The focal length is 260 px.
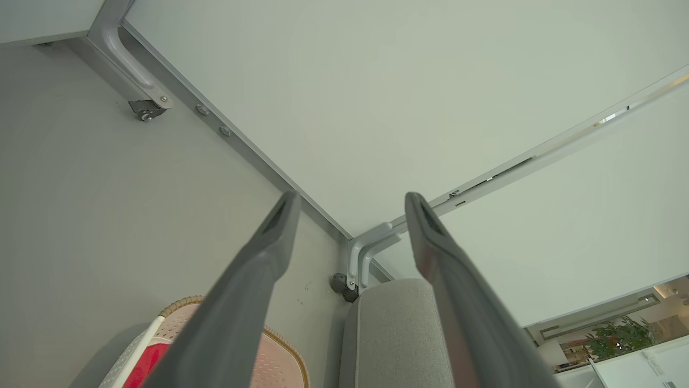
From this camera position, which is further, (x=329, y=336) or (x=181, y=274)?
(x=329, y=336)

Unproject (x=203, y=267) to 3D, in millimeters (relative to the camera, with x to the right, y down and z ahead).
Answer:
(-304, 176, 564)

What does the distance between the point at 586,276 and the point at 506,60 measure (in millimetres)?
1029

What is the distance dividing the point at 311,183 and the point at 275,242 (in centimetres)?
78.3

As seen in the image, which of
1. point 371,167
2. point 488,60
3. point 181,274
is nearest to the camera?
point 181,274

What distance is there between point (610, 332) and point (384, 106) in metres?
5.323

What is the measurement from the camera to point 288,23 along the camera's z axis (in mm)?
597

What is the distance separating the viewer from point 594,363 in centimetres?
279.4

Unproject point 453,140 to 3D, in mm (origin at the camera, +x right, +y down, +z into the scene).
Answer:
(311, -131, 752)

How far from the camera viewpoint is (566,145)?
29.22 inches

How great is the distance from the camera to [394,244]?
0.984 m

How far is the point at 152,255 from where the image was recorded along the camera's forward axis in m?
0.495

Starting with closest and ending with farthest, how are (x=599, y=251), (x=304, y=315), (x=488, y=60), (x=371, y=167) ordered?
(x=488, y=60) → (x=304, y=315) → (x=371, y=167) → (x=599, y=251)

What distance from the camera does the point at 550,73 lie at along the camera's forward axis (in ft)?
2.079

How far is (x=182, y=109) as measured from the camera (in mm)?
729

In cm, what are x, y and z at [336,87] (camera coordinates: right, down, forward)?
(-2.1, -25.5, 67.7)

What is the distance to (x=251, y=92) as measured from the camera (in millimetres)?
695

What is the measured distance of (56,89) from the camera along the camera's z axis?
1.591 feet

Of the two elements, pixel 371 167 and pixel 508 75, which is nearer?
pixel 508 75

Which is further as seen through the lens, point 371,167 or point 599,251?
point 599,251

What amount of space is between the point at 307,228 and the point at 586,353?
16.788ft

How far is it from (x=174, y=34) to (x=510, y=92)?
845 millimetres

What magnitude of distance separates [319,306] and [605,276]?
121.5 centimetres
